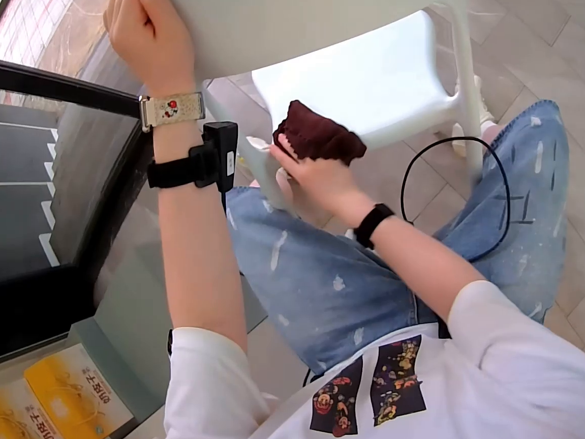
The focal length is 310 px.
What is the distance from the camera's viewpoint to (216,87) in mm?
1087

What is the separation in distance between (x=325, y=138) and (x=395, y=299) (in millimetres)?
257

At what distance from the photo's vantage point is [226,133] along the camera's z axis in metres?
0.293

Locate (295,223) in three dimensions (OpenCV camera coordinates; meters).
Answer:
(0.006, 0.008, 0.549)

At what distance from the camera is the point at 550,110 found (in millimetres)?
400

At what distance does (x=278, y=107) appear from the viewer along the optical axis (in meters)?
0.516

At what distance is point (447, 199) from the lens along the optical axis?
0.900 meters

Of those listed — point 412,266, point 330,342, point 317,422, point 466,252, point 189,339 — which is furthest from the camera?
point 330,342

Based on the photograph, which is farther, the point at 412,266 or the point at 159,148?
the point at 412,266

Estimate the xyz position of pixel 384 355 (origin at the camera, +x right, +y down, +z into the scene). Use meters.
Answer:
(0.095, 0.144, 0.297)

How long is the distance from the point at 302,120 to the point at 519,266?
388mm

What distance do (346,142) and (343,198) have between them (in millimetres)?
77

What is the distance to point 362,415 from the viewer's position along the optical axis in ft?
0.817

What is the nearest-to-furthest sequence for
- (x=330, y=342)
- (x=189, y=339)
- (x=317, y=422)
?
(x=317, y=422)
(x=189, y=339)
(x=330, y=342)

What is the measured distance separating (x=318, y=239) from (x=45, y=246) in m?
2.217

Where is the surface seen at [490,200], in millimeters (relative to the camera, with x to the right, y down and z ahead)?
(309, -26, 417)

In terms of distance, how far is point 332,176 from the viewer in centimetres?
42.5

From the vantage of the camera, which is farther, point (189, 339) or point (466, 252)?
point (466, 252)

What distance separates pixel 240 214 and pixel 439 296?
1.254ft

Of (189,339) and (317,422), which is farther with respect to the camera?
(189,339)

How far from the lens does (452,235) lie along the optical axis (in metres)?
0.449

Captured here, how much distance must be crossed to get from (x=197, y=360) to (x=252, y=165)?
0.306 meters

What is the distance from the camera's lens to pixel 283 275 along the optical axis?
50.2cm
